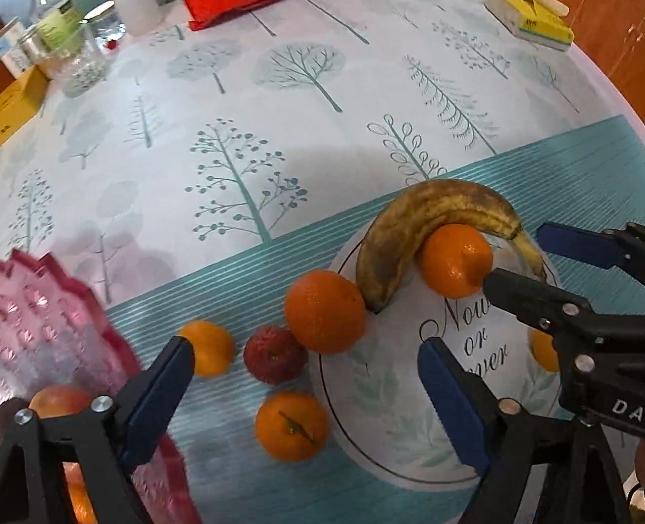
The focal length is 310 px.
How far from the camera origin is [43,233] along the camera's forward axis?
0.207m

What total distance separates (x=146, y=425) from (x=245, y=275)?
134mm

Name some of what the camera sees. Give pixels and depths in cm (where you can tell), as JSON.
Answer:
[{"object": "pink scalloped tray", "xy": [16, 334]}, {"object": "tree-print cloth", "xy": [253, 116], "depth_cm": 24.2}, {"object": "yellow box", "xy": [3, 116]}, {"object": "red apple", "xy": [275, 353], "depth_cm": 15.8}]

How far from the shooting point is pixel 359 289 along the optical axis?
0.175m

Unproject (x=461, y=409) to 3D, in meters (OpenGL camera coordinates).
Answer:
(0.042, -0.043, -0.078)

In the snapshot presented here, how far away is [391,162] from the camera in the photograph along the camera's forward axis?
227mm

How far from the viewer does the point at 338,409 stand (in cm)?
17.2

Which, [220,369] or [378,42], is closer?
[220,369]

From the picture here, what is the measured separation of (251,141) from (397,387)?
21.0 centimetres

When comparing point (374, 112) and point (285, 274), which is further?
point (374, 112)

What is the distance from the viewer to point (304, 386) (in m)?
0.176

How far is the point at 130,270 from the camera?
19.7cm

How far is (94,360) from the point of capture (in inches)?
5.83

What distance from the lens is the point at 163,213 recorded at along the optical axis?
0.696 feet

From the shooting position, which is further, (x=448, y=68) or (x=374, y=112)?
(x=448, y=68)

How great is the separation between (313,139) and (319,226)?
78mm

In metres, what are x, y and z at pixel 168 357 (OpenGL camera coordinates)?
(-0.051, -0.033, -0.092)

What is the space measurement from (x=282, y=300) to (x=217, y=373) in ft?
0.200
